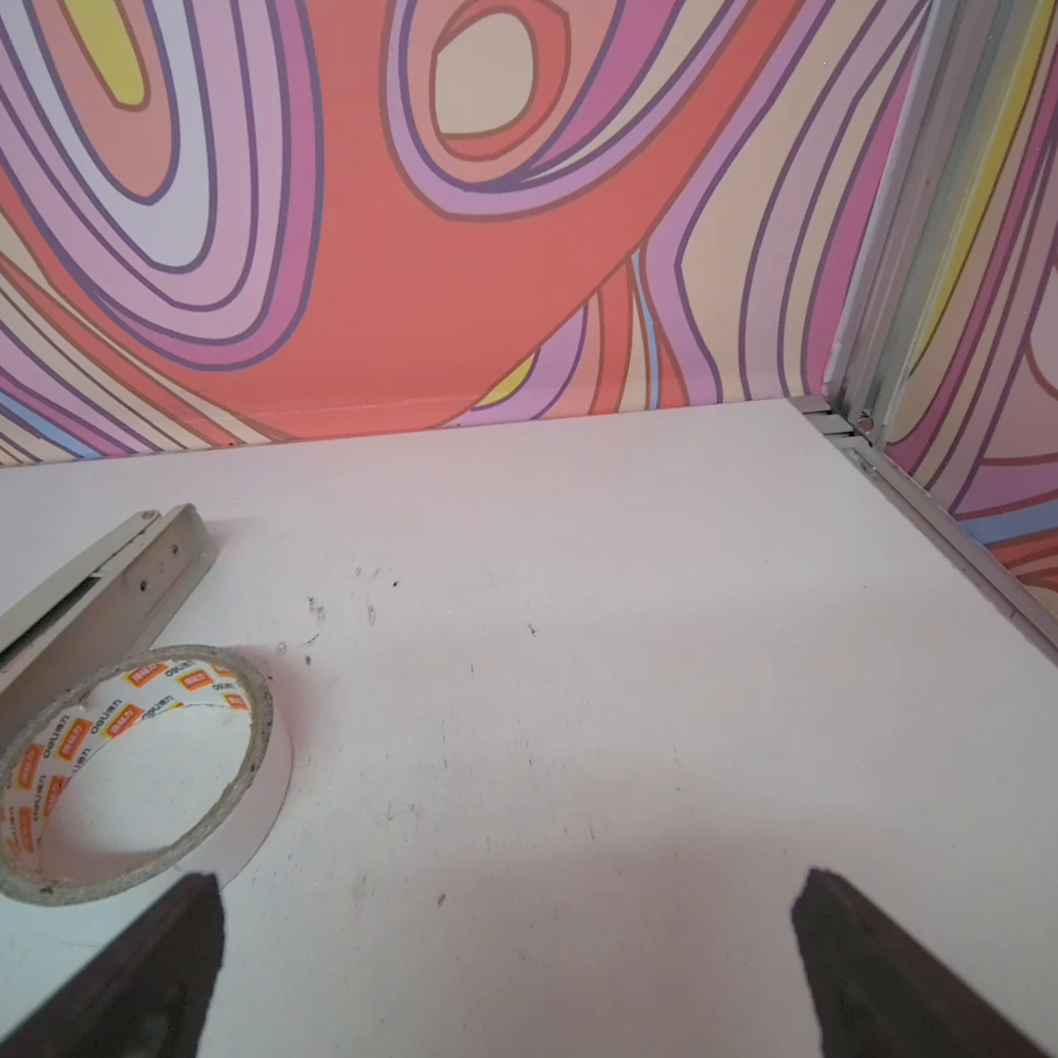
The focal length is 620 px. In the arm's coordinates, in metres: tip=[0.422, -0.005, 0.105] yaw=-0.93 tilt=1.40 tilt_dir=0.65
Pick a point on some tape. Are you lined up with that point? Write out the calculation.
Tape: pixel (187, 700)
Spot straight below the gripper: below the picture
Gap right in the picture ≈ -0.126 m
Gap up in the picture ≈ 0.121 m
Picture right, in the arm's axes = (cos(yaw), sin(yaw)) = (cos(-0.93), sin(-0.93)) = (0.598, -0.802)
Picture up, in the arm's axes = (-sin(yaw), cos(yaw)) = (0.802, 0.598)
Move = gap right × picture right + gap up × picture up = -0.126 × (0.598, -0.802) + 0.121 × (0.802, 0.598) = (0.022, 0.173) m
Target = tip + move = (0.422, -0.005) + (0.022, 0.173) = (0.444, 0.168) m
Length of the move = √(0.022² + 0.173²) = 0.174 m
Lined up (within 0.02 m)? 0.174 ≥ 0.02, so no
